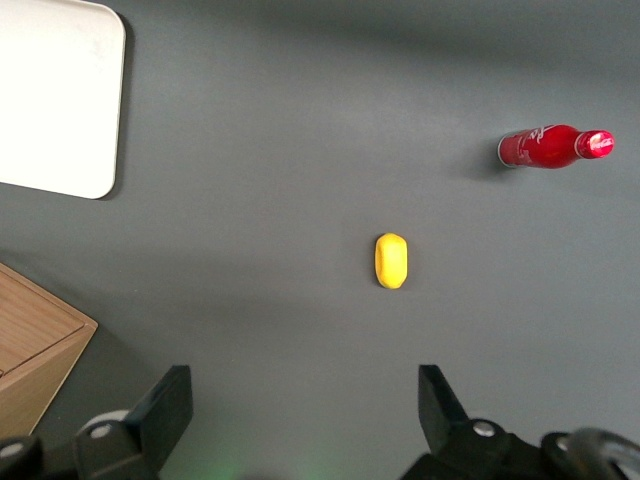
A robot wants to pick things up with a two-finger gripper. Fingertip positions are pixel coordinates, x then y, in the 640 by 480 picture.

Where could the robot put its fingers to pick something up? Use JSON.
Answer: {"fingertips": [[574, 169], [575, 122]]}

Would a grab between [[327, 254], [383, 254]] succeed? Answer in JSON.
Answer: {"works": false, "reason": "finger_hits_object"}

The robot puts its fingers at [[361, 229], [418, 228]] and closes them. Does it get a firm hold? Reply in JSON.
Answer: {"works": false, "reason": "slips"}

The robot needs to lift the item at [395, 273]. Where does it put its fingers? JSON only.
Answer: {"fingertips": [[368, 259], [410, 258]]}

